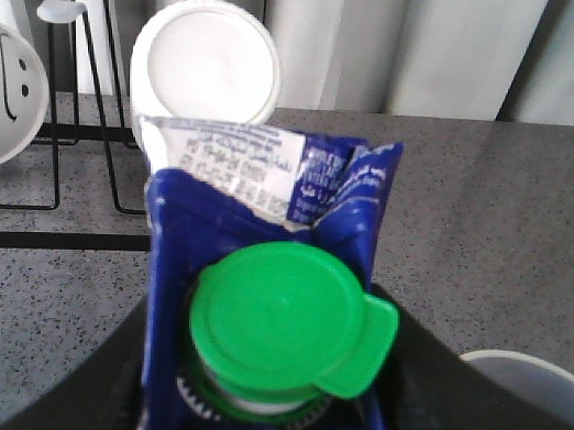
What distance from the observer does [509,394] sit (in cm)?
7.7

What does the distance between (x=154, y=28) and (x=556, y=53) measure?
418 millimetres

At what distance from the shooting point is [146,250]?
1.187ft

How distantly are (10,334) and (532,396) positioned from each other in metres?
0.267

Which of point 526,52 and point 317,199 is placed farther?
point 526,52

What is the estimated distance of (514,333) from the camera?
352 millimetres

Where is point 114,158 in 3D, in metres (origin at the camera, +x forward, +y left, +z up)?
(0.425, 0.137, 0.045)

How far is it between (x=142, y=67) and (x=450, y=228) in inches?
10.80

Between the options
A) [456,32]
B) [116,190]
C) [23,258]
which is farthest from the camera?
[456,32]

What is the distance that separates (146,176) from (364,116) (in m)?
0.235

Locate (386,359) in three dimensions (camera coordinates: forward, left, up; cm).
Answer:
(9.1, -1.6, -2.4)

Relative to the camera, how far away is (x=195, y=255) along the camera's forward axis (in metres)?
0.091

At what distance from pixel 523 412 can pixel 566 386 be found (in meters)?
0.172

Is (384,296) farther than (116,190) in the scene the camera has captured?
No

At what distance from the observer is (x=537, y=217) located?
0.443m

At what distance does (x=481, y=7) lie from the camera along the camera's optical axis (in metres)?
0.478

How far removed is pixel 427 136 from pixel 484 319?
0.218m

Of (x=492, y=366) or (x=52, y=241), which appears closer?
(x=492, y=366)

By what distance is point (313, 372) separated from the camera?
81 millimetres

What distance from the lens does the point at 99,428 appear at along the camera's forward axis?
2.71 inches

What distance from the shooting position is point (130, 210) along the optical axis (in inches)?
14.93

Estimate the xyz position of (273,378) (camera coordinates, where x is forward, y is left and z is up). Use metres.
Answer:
(0.080, 0.002, -0.024)

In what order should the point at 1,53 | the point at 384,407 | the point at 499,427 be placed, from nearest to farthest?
the point at 499,427, the point at 384,407, the point at 1,53
